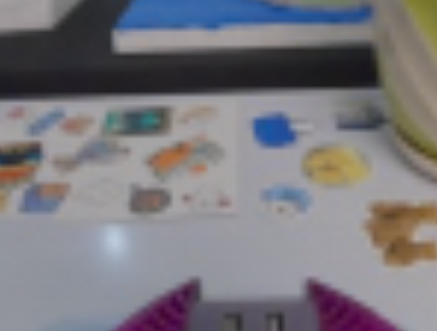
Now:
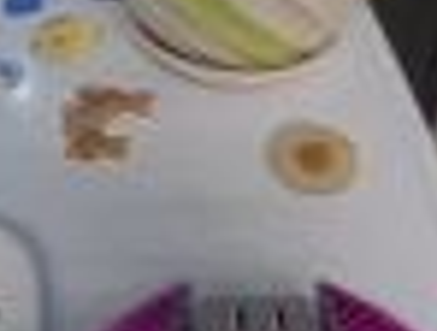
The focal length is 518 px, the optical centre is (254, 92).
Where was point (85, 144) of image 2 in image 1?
[399, 252]
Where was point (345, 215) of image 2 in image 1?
out of view
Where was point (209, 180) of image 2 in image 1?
out of view
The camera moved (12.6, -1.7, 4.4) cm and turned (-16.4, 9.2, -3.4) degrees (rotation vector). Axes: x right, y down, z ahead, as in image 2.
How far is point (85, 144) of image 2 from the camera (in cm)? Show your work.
In image 1: (399, 252)
Lens distortion: too large to triangulate
Depth by eye ≈ 26.7 cm
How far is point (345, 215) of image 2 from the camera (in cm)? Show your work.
In image 1: out of view, so can't triangulate
Depth by eye ≈ 25.4 cm
